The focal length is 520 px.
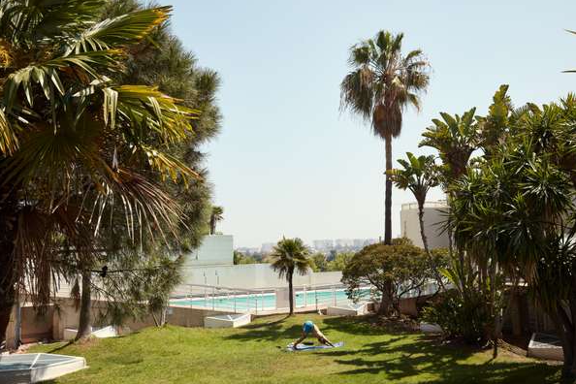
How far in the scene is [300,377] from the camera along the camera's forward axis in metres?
10.7

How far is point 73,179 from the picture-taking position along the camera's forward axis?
6.52 m

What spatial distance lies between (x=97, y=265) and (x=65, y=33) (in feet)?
25.1

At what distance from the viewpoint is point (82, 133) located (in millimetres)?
5534

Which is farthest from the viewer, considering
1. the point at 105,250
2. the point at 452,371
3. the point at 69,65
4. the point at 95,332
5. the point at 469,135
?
the point at 95,332

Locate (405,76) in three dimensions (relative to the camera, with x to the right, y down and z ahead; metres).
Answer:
(5.09, -5.00, 22.50)

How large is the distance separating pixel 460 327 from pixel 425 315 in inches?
63.8

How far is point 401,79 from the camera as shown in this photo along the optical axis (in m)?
22.5

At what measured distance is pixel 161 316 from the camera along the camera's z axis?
20.9 m

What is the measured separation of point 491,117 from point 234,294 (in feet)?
46.5

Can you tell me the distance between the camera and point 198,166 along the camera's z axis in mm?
15535

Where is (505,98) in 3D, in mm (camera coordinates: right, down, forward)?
(6915, -2972, 16544)

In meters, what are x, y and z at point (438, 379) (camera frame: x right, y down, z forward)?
(2.97, 3.69, 10.27)

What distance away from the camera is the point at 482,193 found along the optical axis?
10173 millimetres

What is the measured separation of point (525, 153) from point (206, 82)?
8.86m

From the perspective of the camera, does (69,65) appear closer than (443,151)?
Yes

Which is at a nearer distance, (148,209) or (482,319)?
(148,209)

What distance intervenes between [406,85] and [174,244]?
41.3ft

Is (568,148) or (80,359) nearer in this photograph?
(568,148)

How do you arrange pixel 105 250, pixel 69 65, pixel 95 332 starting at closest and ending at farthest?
pixel 69 65
pixel 105 250
pixel 95 332

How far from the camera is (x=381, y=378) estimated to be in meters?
10.6

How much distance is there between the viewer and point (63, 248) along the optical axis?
28.7 ft

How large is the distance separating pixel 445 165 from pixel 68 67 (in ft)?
43.8
